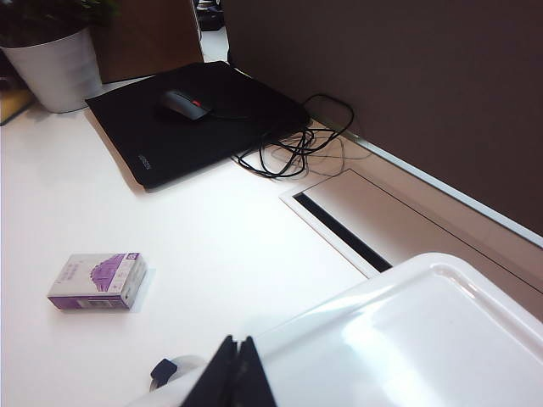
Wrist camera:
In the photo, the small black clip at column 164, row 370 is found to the left of the gripper.
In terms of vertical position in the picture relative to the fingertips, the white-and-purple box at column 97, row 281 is further up.
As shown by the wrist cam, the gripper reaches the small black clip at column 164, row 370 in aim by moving down.
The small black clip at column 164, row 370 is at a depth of 303 millimetres.
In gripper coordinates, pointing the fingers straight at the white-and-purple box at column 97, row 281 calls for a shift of 165 millimetres left and 176 millimetres down.
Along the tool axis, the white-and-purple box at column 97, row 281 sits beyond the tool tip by 209 millimetres.
